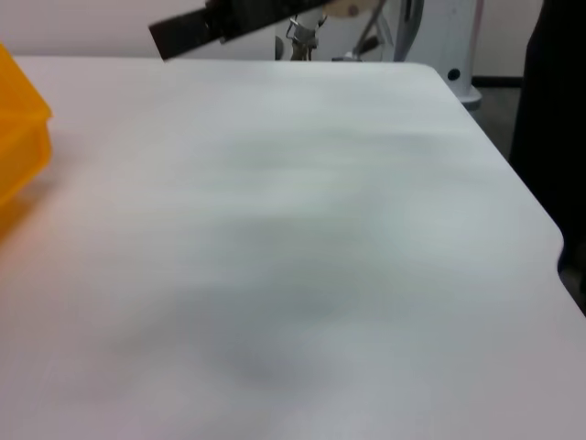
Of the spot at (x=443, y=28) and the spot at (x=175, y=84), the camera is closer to the spot at (x=175, y=84).
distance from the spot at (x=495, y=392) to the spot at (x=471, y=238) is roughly 13.5 centimetres
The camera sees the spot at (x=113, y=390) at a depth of 26.8 centimetres.
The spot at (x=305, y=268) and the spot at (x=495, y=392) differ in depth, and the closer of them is the spot at (x=495, y=392).
